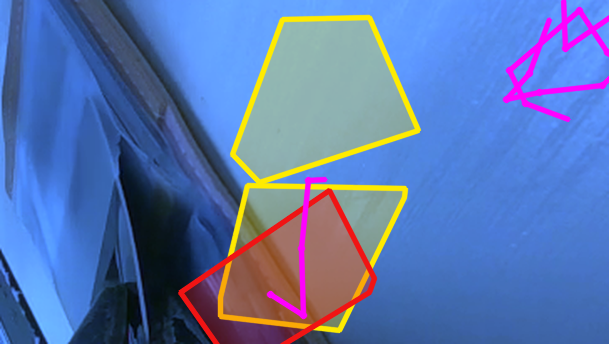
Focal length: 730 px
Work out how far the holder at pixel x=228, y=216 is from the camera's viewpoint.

~124 millimeters.

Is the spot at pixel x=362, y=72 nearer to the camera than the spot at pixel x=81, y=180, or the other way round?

The spot at pixel x=362, y=72.

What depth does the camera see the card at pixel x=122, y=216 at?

~143 millimeters.

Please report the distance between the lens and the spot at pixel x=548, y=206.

~80 millimeters.

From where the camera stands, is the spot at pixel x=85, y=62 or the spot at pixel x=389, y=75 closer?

The spot at pixel x=389, y=75.

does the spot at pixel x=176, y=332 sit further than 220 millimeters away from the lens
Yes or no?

No.

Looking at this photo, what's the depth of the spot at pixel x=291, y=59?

~106 millimeters.

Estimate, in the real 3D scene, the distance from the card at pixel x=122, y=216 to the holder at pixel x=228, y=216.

~30 millimeters.

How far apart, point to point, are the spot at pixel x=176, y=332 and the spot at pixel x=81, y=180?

~60 millimeters.

